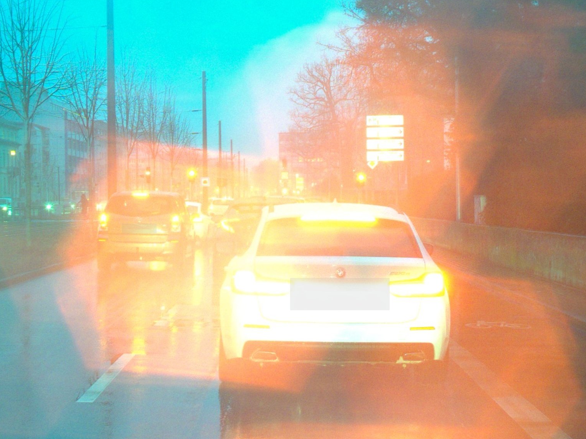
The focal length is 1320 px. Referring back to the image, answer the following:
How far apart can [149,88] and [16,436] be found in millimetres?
43839

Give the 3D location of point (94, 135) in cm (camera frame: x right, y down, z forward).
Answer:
(-620, -259, 4122)

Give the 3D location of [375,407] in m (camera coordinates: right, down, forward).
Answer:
(0.60, 1.37, 9.68)

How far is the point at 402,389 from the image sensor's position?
31.8ft

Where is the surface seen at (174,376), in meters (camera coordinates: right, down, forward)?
(-0.87, 1.15, 9.70)

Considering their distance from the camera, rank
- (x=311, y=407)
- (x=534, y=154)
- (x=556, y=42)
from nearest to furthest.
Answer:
(x=311, y=407), (x=556, y=42), (x=534, y=154)

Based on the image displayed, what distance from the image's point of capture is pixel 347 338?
969 cm

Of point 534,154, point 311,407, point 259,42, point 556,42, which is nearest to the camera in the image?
point 311,407

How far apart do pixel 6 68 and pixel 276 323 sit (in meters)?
22.9

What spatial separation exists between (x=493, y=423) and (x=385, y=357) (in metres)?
0.91

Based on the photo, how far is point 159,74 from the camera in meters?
51.7

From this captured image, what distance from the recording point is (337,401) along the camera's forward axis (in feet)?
31.7

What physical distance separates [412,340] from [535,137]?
881 inches

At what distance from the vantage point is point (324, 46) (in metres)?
62.8

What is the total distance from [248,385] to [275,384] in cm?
20

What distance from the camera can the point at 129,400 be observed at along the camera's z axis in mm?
9622

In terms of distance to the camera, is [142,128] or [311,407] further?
[142,128]

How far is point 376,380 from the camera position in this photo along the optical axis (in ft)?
32.2

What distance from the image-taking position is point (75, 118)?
4094 cm

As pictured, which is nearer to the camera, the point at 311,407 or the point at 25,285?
the point at 311,407

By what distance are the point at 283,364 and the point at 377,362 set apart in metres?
0.69

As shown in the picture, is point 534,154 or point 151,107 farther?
point 151,107

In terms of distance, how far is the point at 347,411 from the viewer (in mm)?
9701
